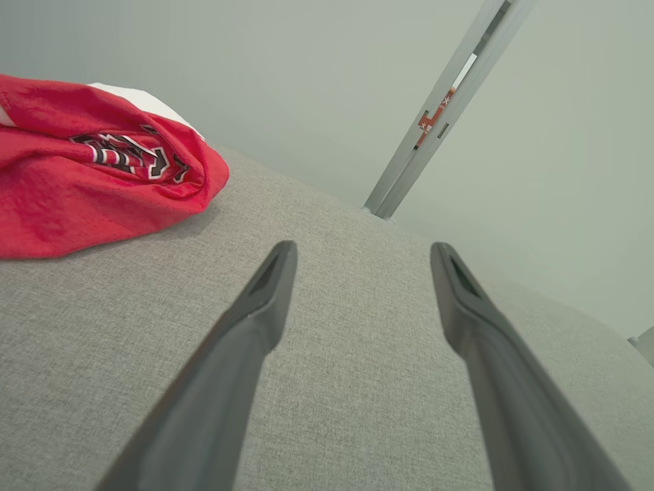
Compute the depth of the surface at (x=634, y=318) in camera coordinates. ~96.9 centimetres
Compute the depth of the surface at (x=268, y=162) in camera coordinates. ~77.2 centimetres
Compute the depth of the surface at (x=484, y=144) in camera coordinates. ~70.9 centimetres
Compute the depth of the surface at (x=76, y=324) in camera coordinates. ~20.6 centimetres
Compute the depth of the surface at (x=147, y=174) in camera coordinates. ~26.8 centimetres
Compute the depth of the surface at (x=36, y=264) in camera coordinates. ~22.2 centimetres
